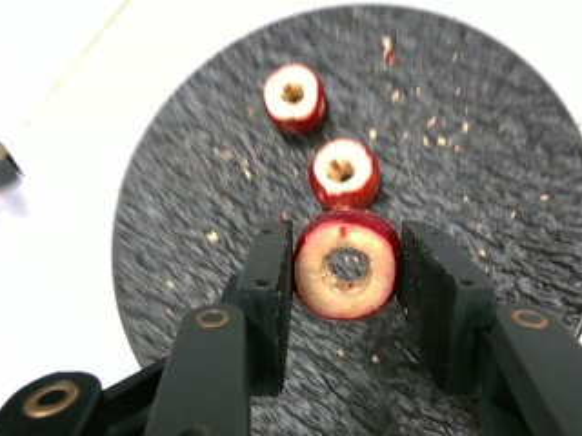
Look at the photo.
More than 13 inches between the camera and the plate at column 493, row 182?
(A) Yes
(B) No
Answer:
(B) No
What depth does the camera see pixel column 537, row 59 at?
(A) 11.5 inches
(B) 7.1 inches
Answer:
(B) 7.1 inches
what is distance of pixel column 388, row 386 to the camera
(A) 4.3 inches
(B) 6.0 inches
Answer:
(B) 6.0 inches
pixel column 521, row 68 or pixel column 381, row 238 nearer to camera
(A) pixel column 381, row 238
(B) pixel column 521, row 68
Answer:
(A) pixel column 381, row 238
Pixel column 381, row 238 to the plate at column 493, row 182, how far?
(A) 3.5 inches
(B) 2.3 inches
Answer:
(A) 3.5 inches
